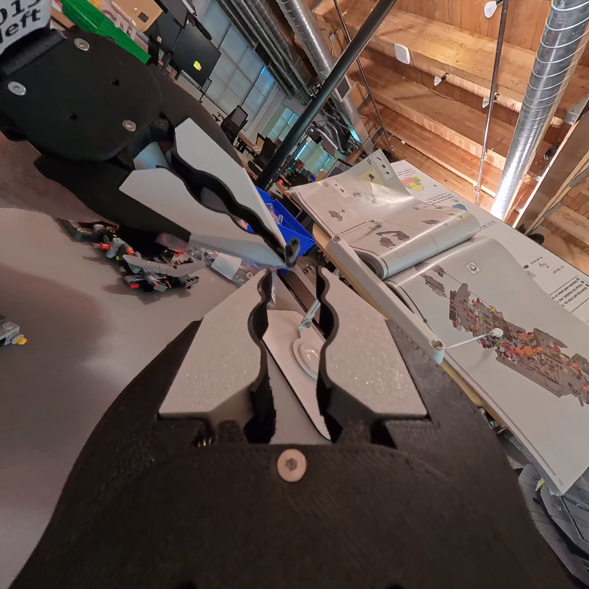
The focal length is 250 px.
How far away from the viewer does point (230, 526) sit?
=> 1.6 in
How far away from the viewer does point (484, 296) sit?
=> 12.5 in
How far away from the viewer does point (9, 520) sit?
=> 4.8 in
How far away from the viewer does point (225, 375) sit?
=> 2.8 in
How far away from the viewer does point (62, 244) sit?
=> 10.2 in
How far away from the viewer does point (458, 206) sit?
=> 17.6 in
